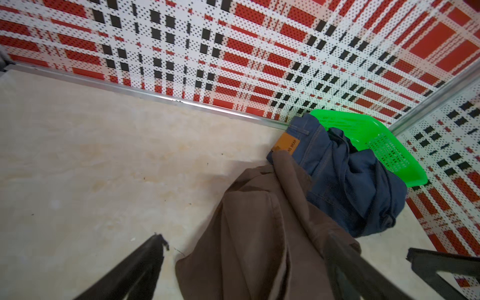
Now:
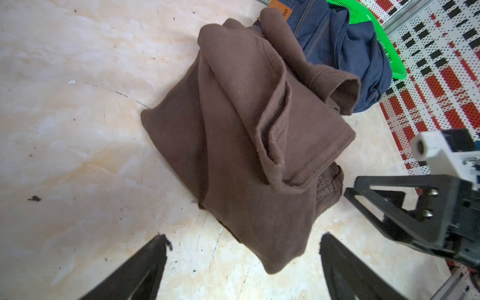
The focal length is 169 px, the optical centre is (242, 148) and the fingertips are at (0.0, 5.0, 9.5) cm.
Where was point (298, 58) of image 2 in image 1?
[303, 212]
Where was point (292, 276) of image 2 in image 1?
out of view
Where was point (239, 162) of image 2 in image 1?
out of view
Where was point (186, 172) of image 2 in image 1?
out of view
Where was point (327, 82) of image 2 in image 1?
[326, 246]
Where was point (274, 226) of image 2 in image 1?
out of view
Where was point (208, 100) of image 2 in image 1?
[226, 256]
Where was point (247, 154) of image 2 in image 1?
out of view
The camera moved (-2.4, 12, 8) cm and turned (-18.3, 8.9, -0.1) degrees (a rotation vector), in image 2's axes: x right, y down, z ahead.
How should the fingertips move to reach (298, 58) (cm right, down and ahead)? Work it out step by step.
Same point in image 1: (303, 212)
Lens distortion: small, but non-square pixels can throw off triangulation
Estimated depth ≈ 22.8 cm
Right of the camera ≈ 7.6 cm
Down from the camera ≈ -11.4 cm
Offset = (right, down, depth) - fingertips = (7.6, -11.4, 22.8) - (0.0, 5.0, 9.5) = (7.6, -16.4, 13.3) cm
Between the fingers? no
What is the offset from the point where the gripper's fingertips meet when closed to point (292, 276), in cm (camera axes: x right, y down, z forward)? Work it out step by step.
Same point in image 1: out of view, so can't triangulate
Estimated depth ≈ 23.8 cm
Right of the camera ≈ 7.1 cm
Down from the camera ≈ 17.0 cm
Offset = (right, down, depth) - fingertips = (7.1, 17.0, 23.8) - (0.0, 5.0, 9.5) = (7.1, 12.0, 14.3) cm
Between the fingers? no
